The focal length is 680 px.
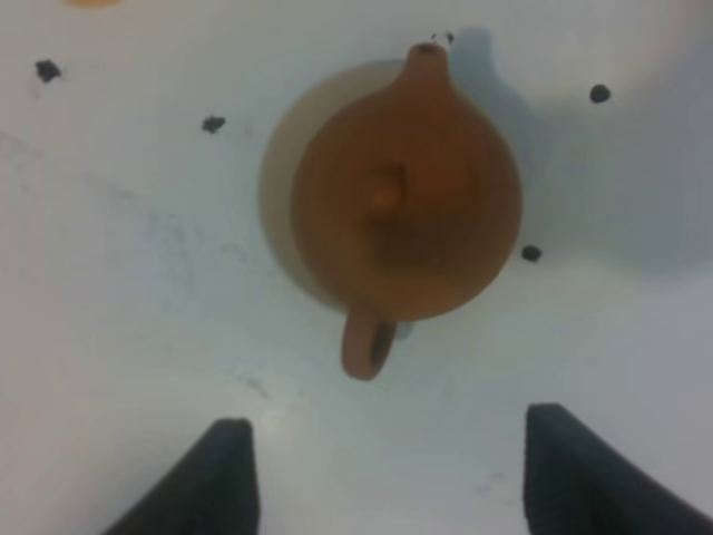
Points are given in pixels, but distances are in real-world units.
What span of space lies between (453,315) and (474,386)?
32 mm

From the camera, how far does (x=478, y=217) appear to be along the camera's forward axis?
0.233m

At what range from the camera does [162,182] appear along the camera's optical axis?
31.2 centimetres

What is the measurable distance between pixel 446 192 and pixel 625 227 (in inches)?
4.06

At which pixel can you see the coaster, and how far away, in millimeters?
[280,190], 304 millimeters

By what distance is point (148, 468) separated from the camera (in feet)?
1.050

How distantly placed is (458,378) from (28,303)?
203mm

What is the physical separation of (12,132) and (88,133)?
3.7 centimetres

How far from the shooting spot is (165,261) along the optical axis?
31.3cm

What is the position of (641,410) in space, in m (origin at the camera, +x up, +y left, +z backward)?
(-0.060, -0.121, -0.293)

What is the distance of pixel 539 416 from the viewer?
110 mm

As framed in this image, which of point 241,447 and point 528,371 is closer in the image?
point 241,447

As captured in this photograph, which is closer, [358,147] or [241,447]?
[241,447]

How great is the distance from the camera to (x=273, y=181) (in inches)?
11.97

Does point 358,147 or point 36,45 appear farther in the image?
point 36,45

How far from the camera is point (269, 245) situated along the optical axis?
307 mm

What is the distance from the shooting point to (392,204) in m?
0.225

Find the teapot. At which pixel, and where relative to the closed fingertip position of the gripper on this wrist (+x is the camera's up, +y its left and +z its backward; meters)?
(407,205), offset (0.051, -0.014, -0.107)

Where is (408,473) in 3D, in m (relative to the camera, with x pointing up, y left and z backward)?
(-0.092, -0.022, -0.306)
